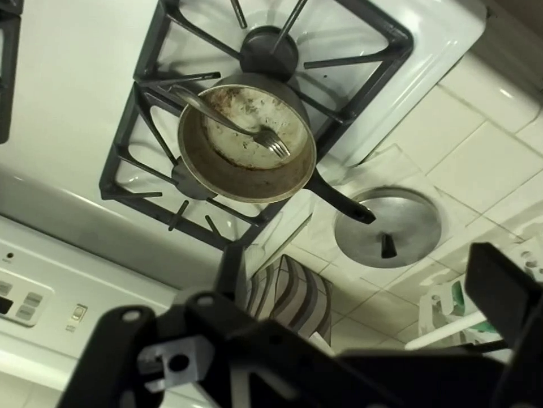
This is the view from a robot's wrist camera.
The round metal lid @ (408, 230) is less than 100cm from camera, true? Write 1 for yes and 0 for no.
1
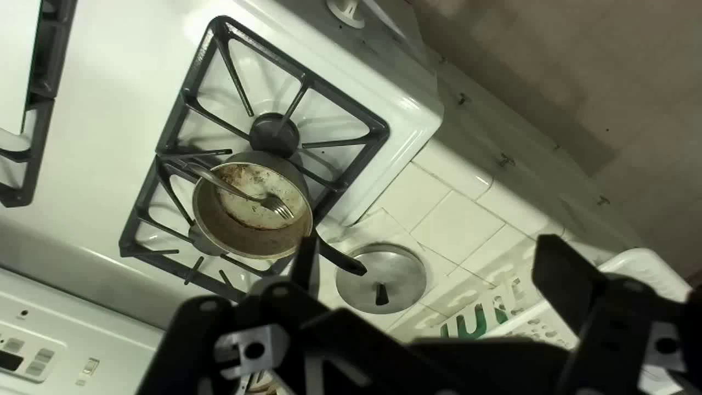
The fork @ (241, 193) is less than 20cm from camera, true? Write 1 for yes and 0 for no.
0
